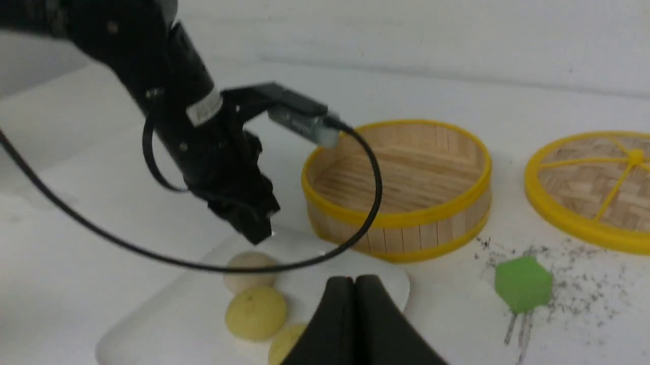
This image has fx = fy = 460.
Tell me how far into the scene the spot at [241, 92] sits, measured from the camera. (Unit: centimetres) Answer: Depth: 36.3 cm.
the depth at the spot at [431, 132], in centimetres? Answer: 55.8 cm from the camera.
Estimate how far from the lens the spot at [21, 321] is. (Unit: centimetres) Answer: The spot at [21, 321] sits about 49.2 cm away.
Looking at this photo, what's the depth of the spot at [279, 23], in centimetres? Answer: I'd say 93.2 cm.
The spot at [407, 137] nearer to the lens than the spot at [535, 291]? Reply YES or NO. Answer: NO
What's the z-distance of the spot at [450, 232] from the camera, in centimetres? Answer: About 44.9 cm from the camera.
